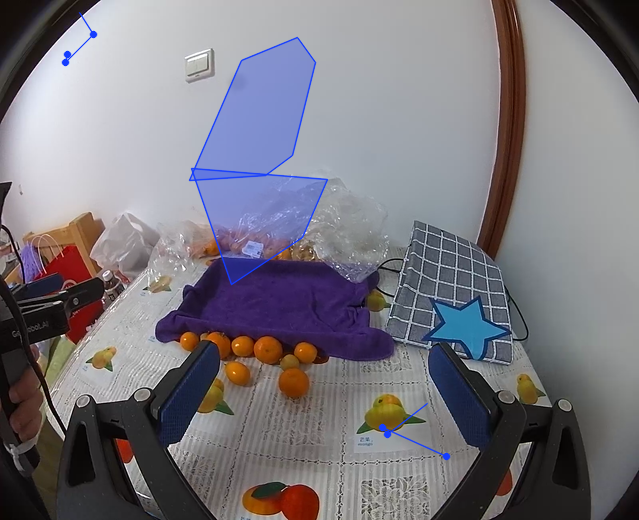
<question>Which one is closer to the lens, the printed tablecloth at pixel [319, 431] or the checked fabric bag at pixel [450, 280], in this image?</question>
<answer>The printed tablecloth</answer>
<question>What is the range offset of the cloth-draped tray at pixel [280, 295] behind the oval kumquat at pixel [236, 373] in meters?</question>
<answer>0.179 m</answer>
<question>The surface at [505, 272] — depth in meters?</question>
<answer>0.543 m</answer>
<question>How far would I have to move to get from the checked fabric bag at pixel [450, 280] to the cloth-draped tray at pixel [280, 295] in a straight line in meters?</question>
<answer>0.351 m</answer>
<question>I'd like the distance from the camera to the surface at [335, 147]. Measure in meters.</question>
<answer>0.552 m</answer>
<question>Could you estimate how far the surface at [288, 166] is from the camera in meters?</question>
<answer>0.589 m</answer>
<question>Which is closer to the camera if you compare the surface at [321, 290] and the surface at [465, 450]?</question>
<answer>The surface at [465, 450]</answer>
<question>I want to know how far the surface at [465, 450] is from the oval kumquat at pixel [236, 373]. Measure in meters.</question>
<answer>0.322 m</answer>
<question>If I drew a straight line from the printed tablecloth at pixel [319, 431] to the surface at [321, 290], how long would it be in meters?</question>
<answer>0.290 m</answer>
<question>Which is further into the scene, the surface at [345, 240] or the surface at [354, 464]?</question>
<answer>The surface at [345, 240]</answer>
